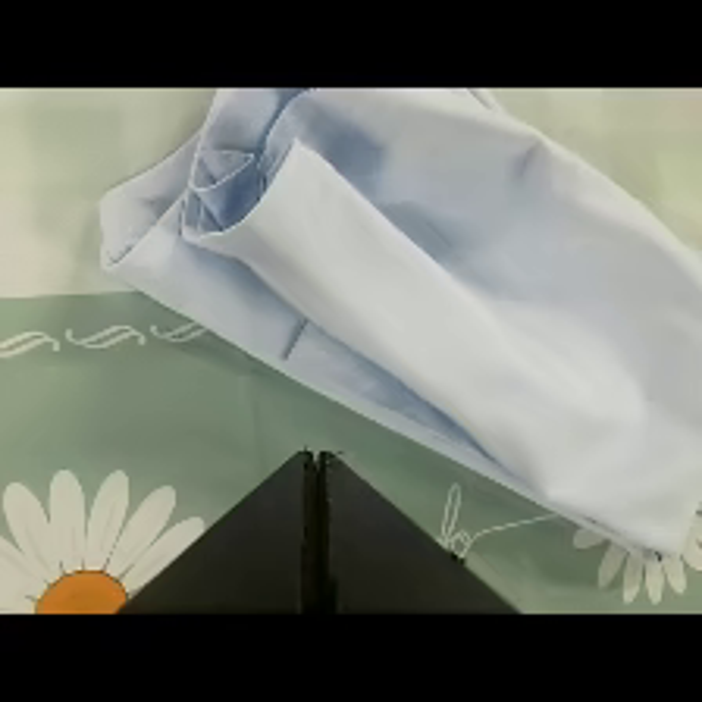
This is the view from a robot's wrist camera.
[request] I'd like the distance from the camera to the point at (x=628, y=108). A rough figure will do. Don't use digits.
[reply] seventeen inches
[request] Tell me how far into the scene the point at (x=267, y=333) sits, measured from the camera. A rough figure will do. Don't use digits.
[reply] thirteen inches
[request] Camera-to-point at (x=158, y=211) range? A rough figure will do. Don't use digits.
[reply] thirteen inches
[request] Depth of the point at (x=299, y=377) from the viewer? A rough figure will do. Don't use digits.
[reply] fourteen inches
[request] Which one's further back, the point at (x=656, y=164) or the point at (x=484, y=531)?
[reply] the point at (x=656, y=164)
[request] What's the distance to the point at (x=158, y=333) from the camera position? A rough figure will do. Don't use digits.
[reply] thirteen inches
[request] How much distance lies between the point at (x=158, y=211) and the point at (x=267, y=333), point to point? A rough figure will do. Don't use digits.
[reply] three inches
